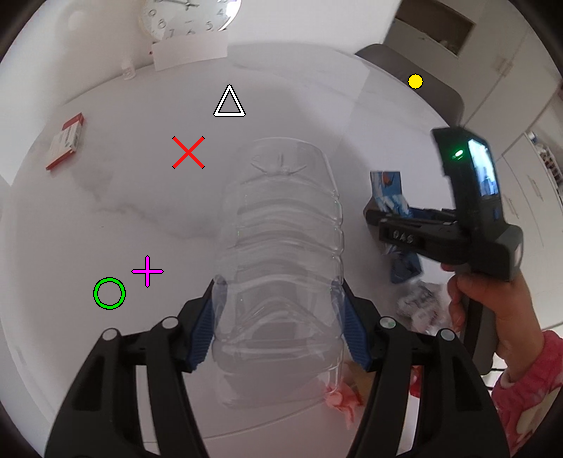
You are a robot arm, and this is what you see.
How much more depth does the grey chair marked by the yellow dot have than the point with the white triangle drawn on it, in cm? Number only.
20.4
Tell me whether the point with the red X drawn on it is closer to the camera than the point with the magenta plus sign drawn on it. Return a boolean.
False
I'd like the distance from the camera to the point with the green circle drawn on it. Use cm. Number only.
18.6
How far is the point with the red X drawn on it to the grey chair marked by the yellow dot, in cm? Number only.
80.7
